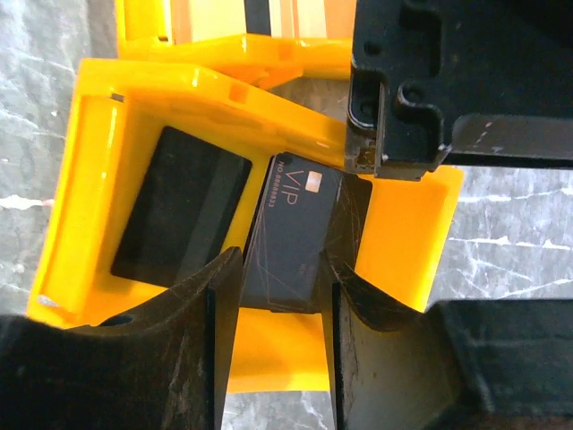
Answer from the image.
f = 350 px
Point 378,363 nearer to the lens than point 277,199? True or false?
true
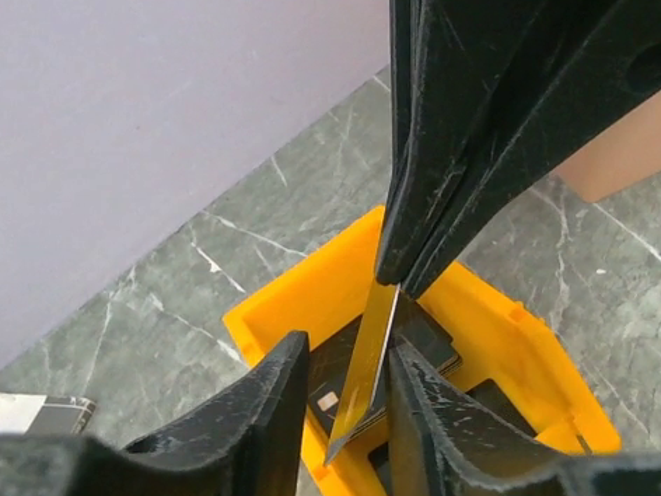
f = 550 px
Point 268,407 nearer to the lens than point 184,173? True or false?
true
